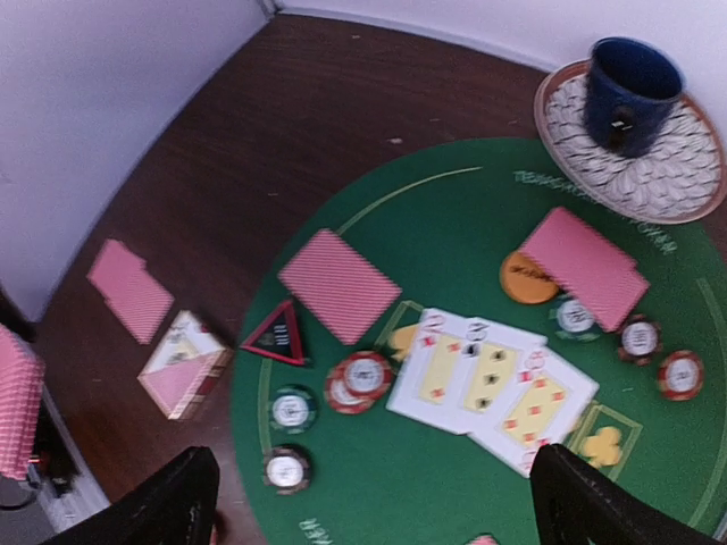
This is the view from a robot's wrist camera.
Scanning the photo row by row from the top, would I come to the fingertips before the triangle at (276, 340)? no
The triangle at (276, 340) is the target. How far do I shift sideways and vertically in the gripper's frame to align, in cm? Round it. left 8 centimetres / down 10 centimetres
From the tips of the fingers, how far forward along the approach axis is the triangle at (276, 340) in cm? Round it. 21 centimetres
